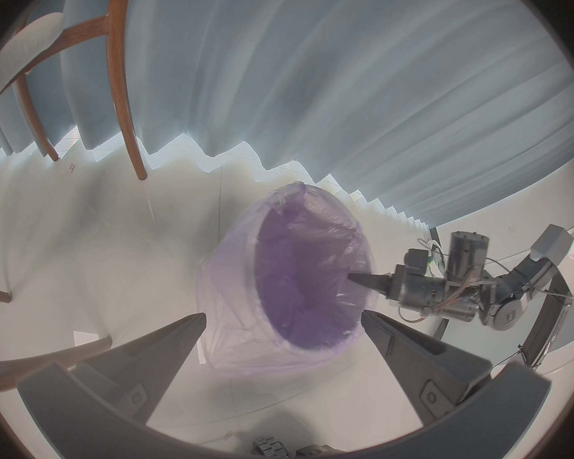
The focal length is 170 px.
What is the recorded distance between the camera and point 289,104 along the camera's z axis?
350 mm

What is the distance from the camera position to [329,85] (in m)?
0.275

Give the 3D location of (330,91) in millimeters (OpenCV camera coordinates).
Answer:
(93, -288, 284)

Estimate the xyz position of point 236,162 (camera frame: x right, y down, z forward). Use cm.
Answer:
(-16.4, -21.8, 50.9)

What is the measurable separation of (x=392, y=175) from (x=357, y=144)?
0.974 ft

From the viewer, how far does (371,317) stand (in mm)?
81

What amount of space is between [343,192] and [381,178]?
0.613 feet

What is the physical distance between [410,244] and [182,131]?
147.7cm

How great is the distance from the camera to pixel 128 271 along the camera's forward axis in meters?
0.274

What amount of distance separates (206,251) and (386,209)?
3.432 feet

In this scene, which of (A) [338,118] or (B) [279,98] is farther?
(A) [338,118]

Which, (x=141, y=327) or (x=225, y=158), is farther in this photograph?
(x=225, y=158)

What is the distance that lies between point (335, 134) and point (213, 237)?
472 millimetres

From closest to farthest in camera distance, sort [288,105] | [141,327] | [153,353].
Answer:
[153,353] < [141,327] < [288,105]

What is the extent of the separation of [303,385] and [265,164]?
70.4 centimetres

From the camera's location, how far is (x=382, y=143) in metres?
0.484

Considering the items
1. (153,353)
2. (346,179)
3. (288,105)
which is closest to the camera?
(153,353)

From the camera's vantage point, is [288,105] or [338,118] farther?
[338,118]

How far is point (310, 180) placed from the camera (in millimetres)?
670

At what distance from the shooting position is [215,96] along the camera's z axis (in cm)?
26.6

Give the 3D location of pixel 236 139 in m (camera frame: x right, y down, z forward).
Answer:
(-0.151, -0.274, 0.456)

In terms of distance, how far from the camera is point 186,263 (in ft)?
1.160

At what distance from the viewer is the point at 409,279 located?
25.8cm
